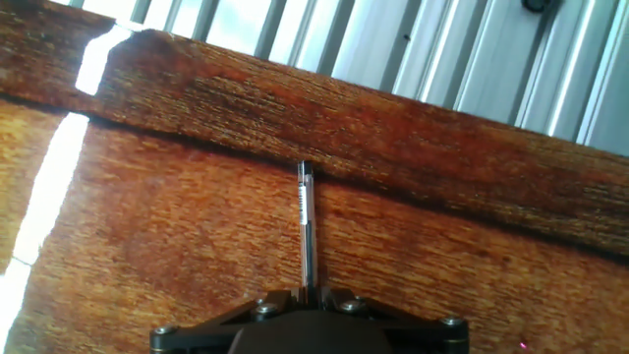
[request] Estimate the camera's range to the dark grey pen seen at 307,231.
[reply] 10.3 inches.
[request] Please give distance of the dark grey pen seen at 307,231 from the surface at 422,97.
[reply] 4.2 inches.
[request] Compute the norm of the vector from the surface at 331,259 to the surface at 237,257.
[reply] 2.2 inches.
[request] Need depth of the surface at 331,259 from the camera.
[reply] 10.5 inches.
